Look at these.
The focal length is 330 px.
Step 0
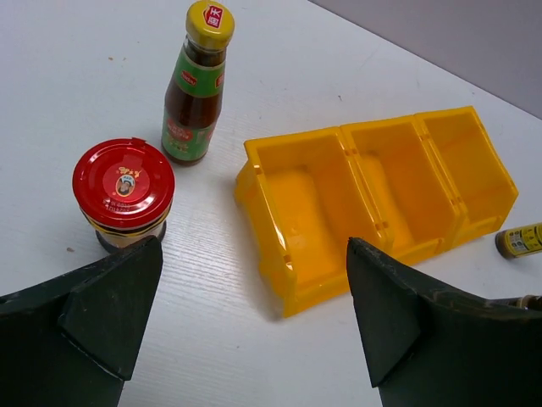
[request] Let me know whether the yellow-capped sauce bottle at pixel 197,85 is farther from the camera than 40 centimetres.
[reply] No.
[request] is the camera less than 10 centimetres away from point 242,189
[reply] No.
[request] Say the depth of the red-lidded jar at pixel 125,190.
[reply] About 22.3 centimetres.
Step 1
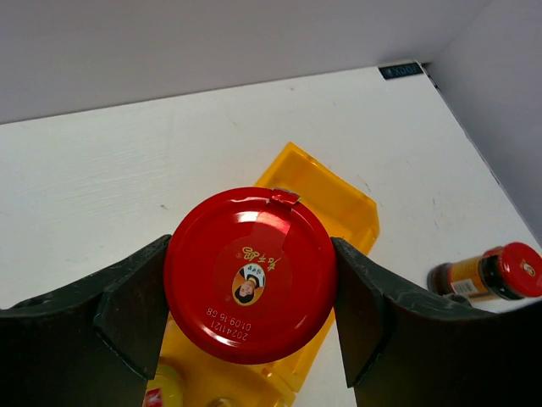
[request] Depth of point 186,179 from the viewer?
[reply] About 46.0 centimetres.
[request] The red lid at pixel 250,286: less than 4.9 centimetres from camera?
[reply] No.
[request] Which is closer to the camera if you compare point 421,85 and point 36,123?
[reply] Point 36,123.
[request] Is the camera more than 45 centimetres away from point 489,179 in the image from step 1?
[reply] Yes.
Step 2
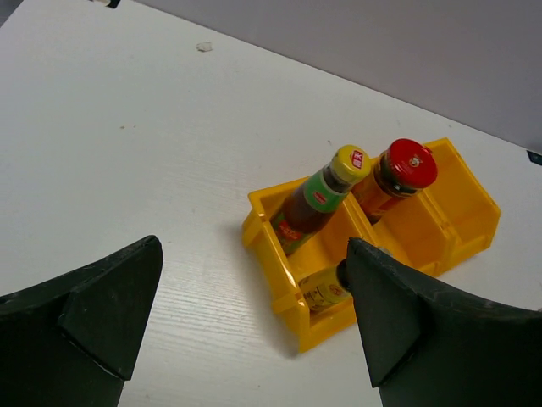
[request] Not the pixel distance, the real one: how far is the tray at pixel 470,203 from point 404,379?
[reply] About 51.4 centimetres.
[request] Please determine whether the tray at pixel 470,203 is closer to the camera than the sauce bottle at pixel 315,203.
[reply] No.
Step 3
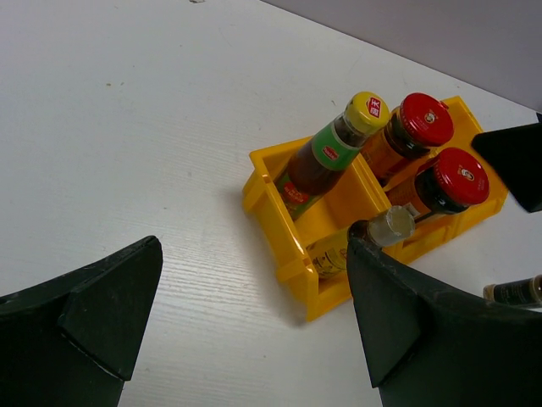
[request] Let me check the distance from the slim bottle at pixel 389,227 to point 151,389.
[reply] About 25.4 centimetres.
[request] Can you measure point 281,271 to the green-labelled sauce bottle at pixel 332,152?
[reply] About 14.6 centimetres.
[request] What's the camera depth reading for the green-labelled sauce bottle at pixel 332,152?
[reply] About 28.1 centimetres.
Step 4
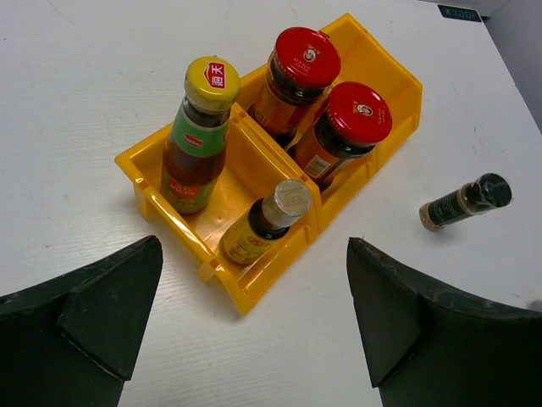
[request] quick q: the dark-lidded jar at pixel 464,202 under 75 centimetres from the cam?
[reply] Yes.
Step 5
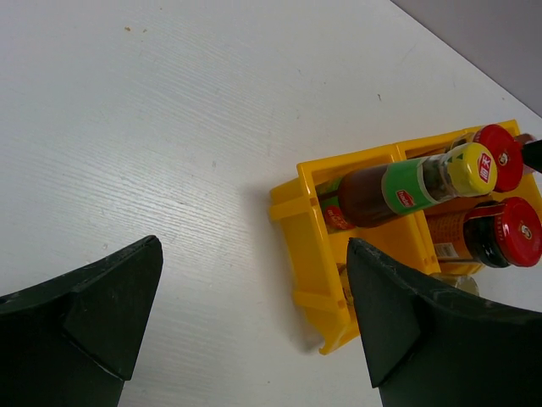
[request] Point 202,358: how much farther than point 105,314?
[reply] About 19.7 centimetres.
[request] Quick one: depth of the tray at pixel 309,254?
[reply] About 30.6 centimetres.
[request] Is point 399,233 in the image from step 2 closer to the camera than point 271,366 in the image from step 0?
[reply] No.
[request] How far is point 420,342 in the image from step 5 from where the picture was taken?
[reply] About 7.7 centimetres.
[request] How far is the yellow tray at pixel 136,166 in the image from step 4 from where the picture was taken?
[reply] About 28.8 centimetres.
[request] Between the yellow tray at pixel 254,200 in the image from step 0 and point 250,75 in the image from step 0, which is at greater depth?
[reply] Point 250,75 in the image from step 0.
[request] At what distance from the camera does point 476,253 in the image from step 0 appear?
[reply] About 49.1 centimetres.
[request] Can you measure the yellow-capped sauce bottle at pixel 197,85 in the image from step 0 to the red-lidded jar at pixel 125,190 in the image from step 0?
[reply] About 10.1 centimetres.
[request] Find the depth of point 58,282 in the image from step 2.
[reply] About 9.2 centimetres.
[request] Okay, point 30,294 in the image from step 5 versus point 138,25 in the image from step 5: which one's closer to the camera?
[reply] Point 30,294 in the image from step 5.
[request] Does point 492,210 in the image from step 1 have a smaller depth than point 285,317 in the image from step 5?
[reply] No.
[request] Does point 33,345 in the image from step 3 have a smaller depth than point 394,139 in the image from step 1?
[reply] Yes.
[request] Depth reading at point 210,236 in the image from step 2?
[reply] About 41.7 centimetres.
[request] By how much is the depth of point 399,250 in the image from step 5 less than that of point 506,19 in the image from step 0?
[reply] 16.7 centimetres.
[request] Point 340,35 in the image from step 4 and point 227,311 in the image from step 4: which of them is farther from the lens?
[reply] Point 340,35 in the image from step 4.
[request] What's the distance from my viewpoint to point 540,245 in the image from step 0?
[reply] About 45.6 centimetres.
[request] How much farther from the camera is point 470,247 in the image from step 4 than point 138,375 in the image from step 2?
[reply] 13.4 centimetres.
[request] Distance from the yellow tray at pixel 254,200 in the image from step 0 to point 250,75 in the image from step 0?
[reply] About 20.6 centimetres.
